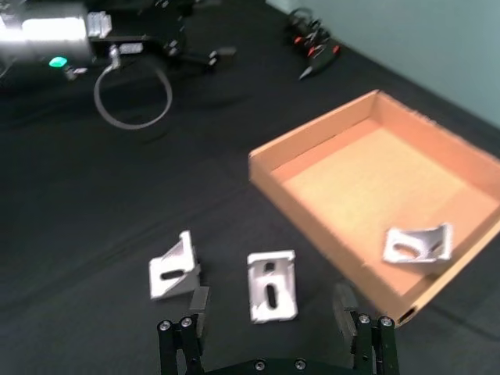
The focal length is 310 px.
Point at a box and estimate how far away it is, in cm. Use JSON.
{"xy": [369, 168], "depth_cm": 35.6}
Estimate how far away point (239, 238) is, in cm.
29.7
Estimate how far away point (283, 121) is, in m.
0.415
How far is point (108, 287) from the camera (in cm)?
26.4
